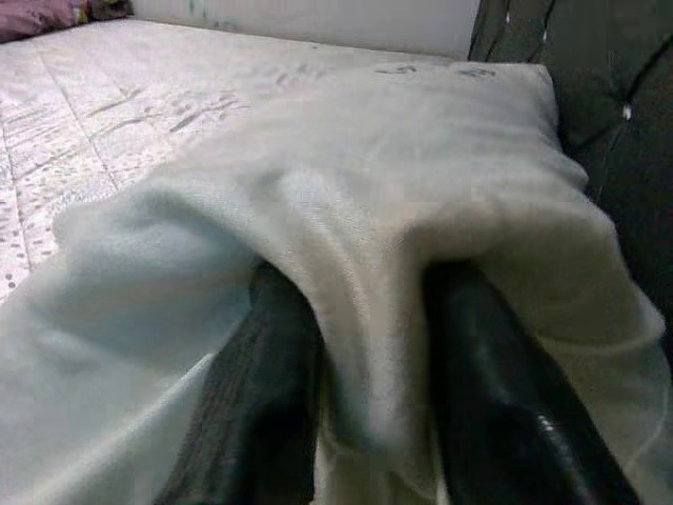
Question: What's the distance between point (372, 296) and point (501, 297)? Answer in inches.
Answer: around 0.8in

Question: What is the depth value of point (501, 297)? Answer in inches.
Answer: around 2.5in

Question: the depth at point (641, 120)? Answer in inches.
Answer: around 12.4in

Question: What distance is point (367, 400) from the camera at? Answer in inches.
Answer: around 2.6in

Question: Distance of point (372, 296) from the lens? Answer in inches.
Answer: around 2.7in

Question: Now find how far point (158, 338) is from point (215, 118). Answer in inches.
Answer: around 27.9in

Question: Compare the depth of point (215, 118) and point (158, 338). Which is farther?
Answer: point (215, 118)

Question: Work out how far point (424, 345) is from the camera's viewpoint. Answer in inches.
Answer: around 2.7in

